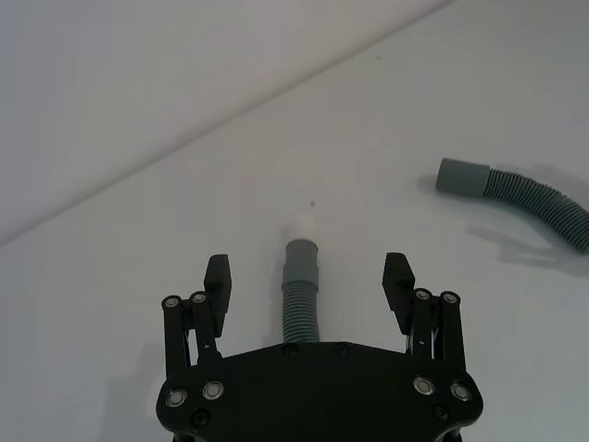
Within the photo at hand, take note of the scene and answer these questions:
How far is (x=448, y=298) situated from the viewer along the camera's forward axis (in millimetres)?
141

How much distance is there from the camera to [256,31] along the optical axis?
40.9 cm

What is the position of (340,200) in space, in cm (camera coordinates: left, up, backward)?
(-4.2, 1.9, -33.8)

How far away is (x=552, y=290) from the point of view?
0.840 feet

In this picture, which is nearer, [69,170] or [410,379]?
[410,379]

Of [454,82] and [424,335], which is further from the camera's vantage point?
[454,82]

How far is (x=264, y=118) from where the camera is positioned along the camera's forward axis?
0.444 meters

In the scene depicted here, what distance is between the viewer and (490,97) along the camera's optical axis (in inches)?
16.06

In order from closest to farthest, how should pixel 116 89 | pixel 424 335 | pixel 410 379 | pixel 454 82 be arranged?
pixel 410 379, pixel 424 335, pixel 116 89, pixel 454 82

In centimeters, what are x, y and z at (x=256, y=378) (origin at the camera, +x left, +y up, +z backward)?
(1.0, -4.3, -9.9)

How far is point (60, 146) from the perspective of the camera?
0.324 m

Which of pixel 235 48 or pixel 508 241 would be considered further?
pixel 235 48

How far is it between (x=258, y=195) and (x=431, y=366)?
0.274 metres

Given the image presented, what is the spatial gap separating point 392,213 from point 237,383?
0.815 ft

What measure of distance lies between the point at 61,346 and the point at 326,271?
0.685ft

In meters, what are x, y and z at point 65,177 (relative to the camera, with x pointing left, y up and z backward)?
(0.217, 0.041, -0.343)

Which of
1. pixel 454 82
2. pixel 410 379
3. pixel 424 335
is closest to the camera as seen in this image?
pixel 410 379

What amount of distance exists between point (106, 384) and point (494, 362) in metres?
0.261

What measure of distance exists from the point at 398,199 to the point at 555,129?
18.4cm

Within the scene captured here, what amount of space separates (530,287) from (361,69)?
34.8cm

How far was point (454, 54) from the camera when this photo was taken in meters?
0.481

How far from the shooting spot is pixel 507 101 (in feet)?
1.312

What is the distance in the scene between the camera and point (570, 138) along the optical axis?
348 millimetres
